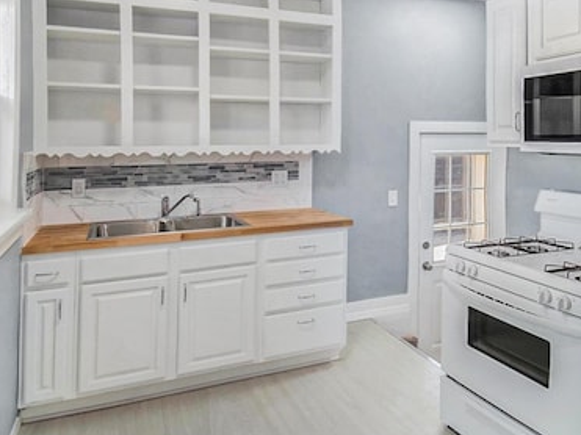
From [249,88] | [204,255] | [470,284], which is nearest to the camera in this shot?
[470,284]

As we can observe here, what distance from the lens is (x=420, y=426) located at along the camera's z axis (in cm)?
274

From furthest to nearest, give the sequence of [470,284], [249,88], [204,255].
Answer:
[249,88], [204,255], [470,284]

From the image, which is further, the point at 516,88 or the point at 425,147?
the point at 425,147

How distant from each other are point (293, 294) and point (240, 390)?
61 centimetres

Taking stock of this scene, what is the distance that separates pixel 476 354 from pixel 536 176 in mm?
1173

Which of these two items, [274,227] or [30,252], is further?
[274,227]

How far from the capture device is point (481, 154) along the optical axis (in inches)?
176

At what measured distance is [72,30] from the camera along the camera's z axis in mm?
3007

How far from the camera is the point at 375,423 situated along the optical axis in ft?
9.13

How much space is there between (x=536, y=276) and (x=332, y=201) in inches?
81.0

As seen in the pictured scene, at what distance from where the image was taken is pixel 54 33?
10.2 feet

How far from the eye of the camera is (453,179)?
14.4 feet

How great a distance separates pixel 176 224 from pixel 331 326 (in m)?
1.16

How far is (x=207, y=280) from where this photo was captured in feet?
10.0

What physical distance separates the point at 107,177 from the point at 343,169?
1656 mm

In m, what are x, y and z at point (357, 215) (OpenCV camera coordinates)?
(0.51, -0.02, 4.15)

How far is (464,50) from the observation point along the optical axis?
4.37 m

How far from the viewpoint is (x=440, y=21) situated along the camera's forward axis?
4.28m

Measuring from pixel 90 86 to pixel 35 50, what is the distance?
32 cm

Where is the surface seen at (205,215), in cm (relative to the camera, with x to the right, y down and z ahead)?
(-55, -2, 364)

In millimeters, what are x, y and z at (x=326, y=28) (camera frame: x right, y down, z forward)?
(248, -1291, 3714)
